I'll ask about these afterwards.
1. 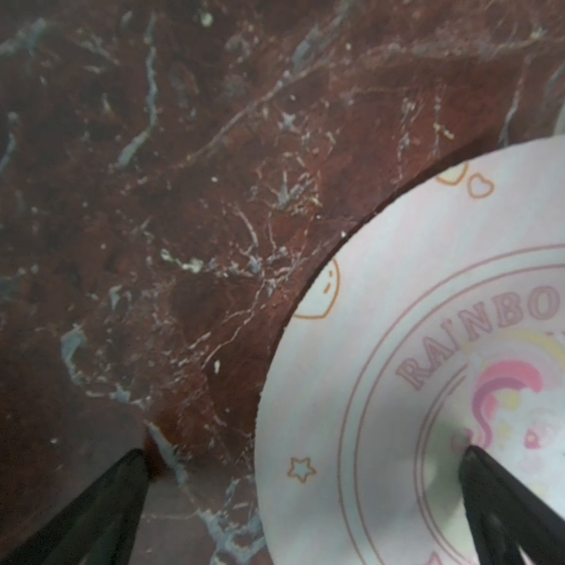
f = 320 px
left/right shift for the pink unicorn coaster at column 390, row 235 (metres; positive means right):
+0.024
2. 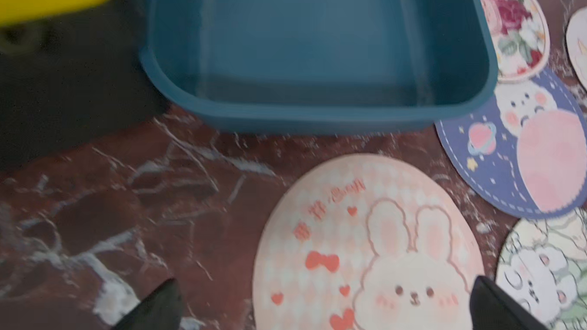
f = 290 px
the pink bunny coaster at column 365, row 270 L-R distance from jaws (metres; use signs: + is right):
+0.030
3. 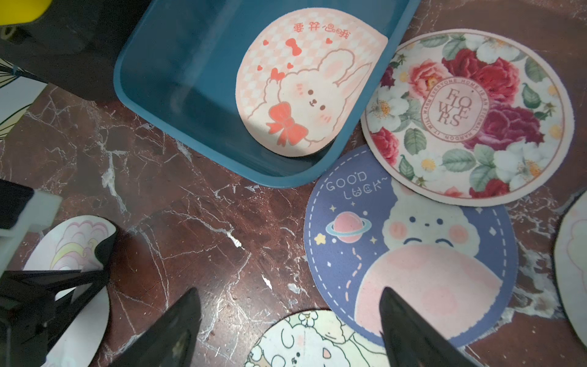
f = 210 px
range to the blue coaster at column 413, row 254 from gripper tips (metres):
0.146
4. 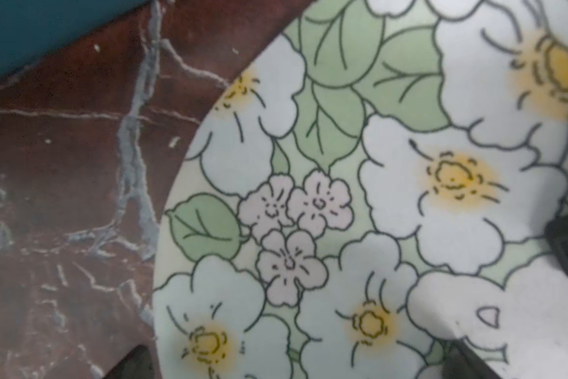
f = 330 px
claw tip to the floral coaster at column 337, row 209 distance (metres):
0.041
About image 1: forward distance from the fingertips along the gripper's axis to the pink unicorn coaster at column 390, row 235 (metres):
0.020
